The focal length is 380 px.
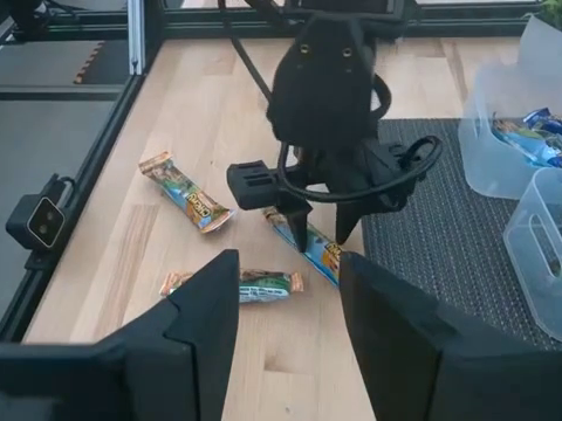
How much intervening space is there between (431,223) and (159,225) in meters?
0.297

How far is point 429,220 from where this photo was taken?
41.5cm

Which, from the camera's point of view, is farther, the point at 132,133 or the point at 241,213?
the point at 132,133

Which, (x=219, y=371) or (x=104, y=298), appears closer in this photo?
(x=219, y=371)

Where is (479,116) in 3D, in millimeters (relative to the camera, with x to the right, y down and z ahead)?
(223, -106, 438)

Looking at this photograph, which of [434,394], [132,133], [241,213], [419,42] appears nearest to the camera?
[434,394]

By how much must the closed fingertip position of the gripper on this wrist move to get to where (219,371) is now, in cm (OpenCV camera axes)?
(-1.6, 1.5, -3.4)

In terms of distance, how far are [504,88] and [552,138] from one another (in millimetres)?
129

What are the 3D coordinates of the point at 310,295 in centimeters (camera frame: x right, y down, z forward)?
(2.8, 8.1, 36.6)

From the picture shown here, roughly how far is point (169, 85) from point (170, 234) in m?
0.280

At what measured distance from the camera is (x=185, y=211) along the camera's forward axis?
0.417 meters

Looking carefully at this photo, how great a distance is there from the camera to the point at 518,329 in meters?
0.344

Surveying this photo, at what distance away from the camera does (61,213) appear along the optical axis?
402 mm

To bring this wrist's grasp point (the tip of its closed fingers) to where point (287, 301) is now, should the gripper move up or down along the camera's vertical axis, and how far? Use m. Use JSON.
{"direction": "down", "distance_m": 0.069}

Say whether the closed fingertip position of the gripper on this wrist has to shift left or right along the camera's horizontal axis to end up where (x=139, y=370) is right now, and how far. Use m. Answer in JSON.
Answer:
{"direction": "left", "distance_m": 0.017}

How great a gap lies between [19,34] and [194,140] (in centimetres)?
46.6

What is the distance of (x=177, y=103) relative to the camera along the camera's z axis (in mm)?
550

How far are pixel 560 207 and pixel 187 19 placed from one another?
24.42 inches

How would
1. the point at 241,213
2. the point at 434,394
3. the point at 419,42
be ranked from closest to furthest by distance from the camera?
the point at 434,394, the point at 241,213, the point at 419,42

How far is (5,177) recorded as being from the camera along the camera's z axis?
5.082 ft

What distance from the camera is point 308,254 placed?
0.386 metres

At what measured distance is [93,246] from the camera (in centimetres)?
40.5

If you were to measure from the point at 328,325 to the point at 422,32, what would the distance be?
0.519 metres

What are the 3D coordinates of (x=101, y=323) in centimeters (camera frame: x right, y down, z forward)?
(-17.3, 10.8, 35.2)

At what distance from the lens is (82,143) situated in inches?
65.70

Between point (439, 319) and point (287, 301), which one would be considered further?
point (287, 301)

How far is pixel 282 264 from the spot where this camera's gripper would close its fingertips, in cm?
27.9
